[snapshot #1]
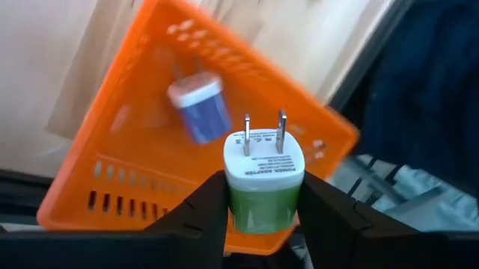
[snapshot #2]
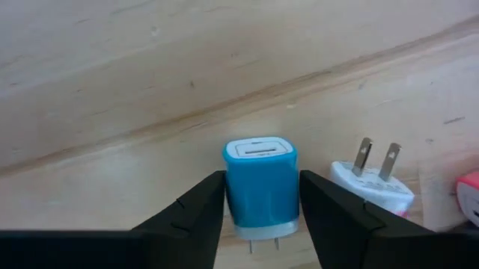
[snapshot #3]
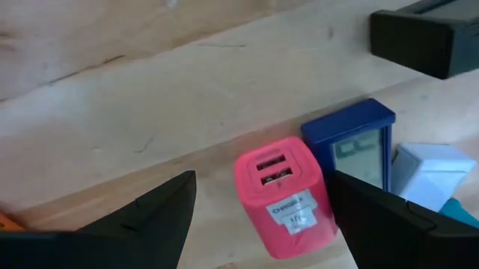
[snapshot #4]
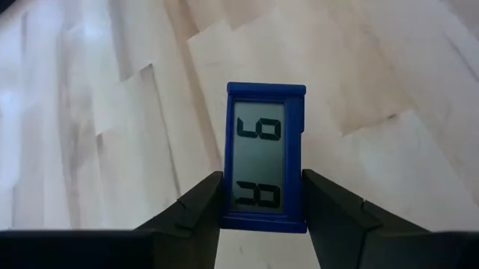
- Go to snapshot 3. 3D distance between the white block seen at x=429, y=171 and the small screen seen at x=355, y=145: 5 centimeters.
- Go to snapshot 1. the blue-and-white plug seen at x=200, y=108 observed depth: 13 centimeters.
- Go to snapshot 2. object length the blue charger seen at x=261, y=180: 4 centimeters.
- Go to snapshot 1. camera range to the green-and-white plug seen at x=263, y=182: 8 centimeters.
